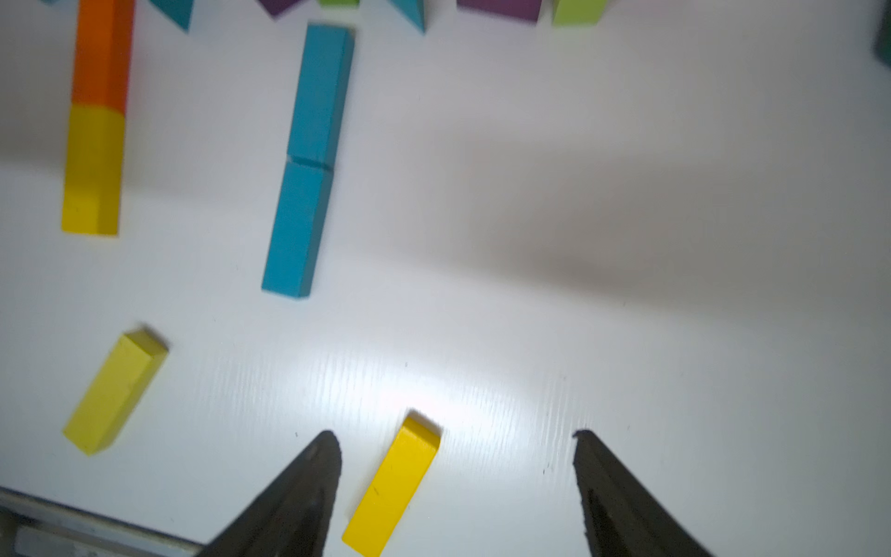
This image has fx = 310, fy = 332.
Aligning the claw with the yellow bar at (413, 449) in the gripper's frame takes 2.8 cm to the left and 11.4 cm down.
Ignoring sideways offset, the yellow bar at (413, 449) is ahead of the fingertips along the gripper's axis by 8.2 cm.
